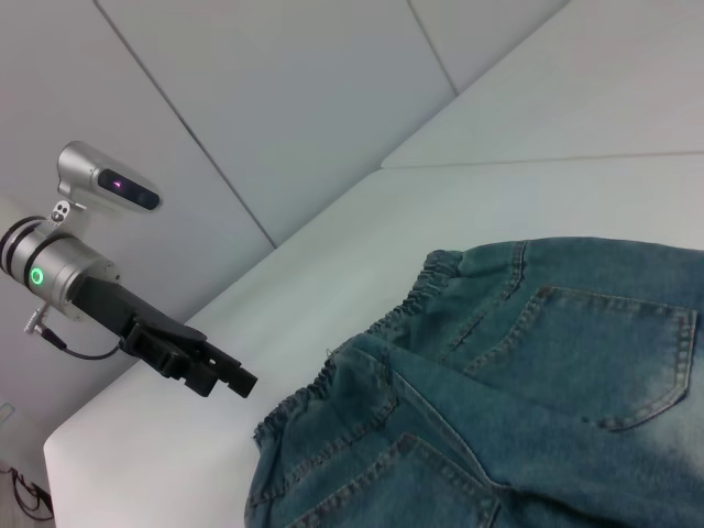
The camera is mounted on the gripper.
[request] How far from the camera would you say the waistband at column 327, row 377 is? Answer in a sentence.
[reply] The z-distance from the camera to the waistband at column 327, row 377 is 0.532 meters.
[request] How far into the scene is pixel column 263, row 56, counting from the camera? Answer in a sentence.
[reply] Seen from the camera, pixel column 263, row 56 lies at a depth of 0.931 meters.
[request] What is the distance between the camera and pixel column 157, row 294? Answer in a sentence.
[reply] From the lens, pixel column 157, row 294 is about 0.920 meters away.
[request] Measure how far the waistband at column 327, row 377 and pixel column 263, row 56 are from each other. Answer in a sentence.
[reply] From the waistband at column 327, row 377 to pixel column 263, row 56 it is 0.562 meters.
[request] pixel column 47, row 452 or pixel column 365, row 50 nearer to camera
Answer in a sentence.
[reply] In the depth comparison of pixel column 47, row 452 and pixel column 365, row 50, the closer one is pixel column 47, row 452.
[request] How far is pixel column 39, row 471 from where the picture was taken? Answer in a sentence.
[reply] Pixel column 39, row 471 lies at roughly 0.901 meters from the camera.
